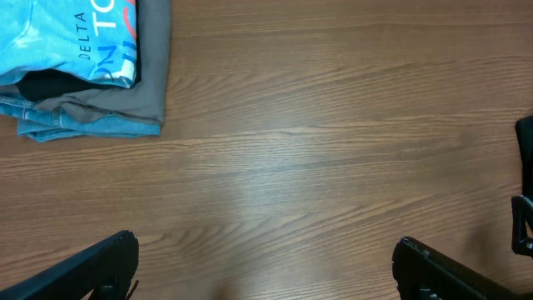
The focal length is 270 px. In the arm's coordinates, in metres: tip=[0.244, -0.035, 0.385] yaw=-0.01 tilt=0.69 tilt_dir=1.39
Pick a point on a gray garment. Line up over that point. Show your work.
Gray garment: at (136, 103)
Spot straight below the gripper: (236, 217)
Error right in the picture ≈ -0.172 m
Error up in the picture ≈ 0.183 m
Picture right, in the arm's axes = (cos(yaw), sin(yaw)) = (cos(-0.01), sin(-0.01)) = (1.000, -0.010)
Picture up, in the arm's axes = (-sin(yaw), cos(yaw)) = (0.010, 1.000)
Move = error right * picture right + error up * picture up = -0.172 * (1.000, -0.010) + 0.183 * (0.010, 1.000) = (-0.170, 0.185) m
New position = tip + move = (0.244, -0.035) + (-0.170, 0.185) = (0.074, 0.150) m
Length of the move = sqrt((-0.170)^2 + 0.185^2) = 0.251 m
Lined up before moving (within 0.02 m)? 0.251 >= 0.02, so no
